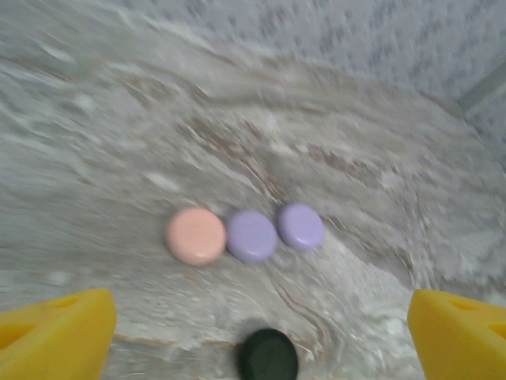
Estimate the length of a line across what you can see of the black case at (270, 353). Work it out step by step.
Actual size ≈ 4.8 cm
Edges: (236, 353), (296, 353)
Size in the image = 296 - 236 = 60 px
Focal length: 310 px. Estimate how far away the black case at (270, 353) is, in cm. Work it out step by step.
Distance from the camera = focal length * actual size / size in the image = 310 * 4.8 / 60 = 24.8 cm
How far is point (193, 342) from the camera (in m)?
0.233
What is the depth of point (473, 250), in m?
0.437
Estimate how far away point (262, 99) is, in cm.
41.9
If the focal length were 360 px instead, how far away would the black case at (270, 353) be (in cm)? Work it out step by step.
Distance from the camera = focal length * actual size / size in the image = 360 * 4.8 / 60 = 28.8 cm
